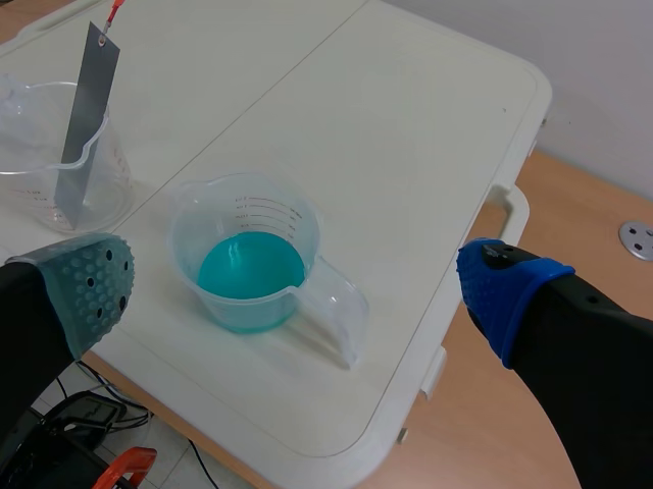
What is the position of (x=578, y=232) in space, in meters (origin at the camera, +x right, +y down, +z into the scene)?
(0.394, -0.015, 0.635)

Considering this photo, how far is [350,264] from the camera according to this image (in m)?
0.35

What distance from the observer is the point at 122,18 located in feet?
1.56

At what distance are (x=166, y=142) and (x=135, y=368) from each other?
0.22m

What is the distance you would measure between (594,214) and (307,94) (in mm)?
522

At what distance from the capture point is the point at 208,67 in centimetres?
45.4

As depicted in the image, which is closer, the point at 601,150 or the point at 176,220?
the point at 176,220

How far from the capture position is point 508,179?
432 mm

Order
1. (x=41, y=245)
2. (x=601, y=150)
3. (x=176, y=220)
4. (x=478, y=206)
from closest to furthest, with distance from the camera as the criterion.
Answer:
(x=176, y=220) → (x=41, y=245) → (x=478, y=206) → (x=601, y=150)

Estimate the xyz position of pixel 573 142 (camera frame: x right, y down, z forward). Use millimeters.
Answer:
(417, -173, 682)

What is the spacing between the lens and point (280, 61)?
18.68 inches

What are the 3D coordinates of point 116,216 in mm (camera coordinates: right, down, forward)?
(-188, -22, 345)

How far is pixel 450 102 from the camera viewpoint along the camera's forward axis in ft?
1.56

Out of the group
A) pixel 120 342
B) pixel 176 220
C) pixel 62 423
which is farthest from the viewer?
pixel 62 423

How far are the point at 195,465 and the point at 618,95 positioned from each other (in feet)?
4.26

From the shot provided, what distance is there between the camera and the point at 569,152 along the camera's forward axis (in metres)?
0.70

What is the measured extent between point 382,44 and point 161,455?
1191mm

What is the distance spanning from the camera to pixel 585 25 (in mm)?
551

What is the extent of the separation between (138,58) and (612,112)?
0.68m

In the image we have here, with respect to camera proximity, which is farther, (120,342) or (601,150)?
(601,150)

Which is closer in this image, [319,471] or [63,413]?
[319,471]

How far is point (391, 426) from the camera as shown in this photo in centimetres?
28.7

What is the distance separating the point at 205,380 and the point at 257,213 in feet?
0.42
